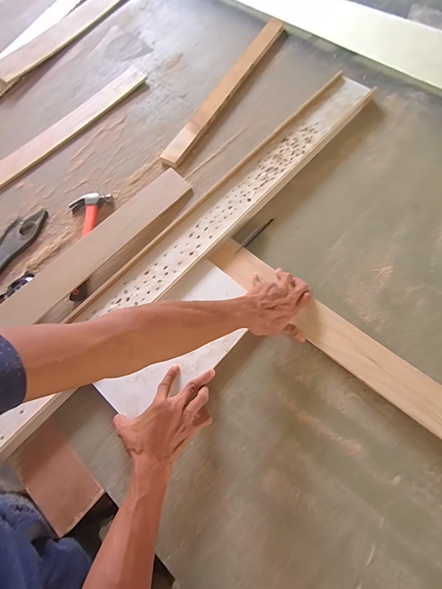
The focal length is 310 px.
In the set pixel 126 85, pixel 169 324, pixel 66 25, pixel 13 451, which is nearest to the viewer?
pixel 169 324

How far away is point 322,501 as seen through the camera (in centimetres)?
48.5

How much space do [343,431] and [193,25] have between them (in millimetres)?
1261

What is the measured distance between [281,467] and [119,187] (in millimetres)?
697

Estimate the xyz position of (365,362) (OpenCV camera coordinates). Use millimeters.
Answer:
(258, 122, 553)

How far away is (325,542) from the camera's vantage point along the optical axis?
1.529 ft

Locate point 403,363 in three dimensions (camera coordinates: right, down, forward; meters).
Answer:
(0.323, 0.122, 0.546)

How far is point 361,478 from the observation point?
0.496 meters

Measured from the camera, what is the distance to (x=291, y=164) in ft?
2.427

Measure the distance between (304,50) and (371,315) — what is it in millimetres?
840

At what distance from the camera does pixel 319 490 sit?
0.491 meters

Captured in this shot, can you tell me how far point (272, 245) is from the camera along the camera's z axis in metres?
0.675

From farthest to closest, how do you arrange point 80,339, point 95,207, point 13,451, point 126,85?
point 126,85 > point 95,207 > point 13,451 > point 80,339

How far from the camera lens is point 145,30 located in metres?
1.028

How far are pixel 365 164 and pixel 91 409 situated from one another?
811 millimetres

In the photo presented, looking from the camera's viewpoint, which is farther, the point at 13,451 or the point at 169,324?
the point at 13,451

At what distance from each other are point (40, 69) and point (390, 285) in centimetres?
116.2

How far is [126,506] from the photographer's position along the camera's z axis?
1.313 ft

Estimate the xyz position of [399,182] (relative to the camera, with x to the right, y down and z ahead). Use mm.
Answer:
(420, -263, 725)

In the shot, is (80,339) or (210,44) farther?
(210,44)

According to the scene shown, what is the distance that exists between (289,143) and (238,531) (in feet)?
2.647

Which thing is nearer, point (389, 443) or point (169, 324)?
point (169, 324)

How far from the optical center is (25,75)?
3.053 ft
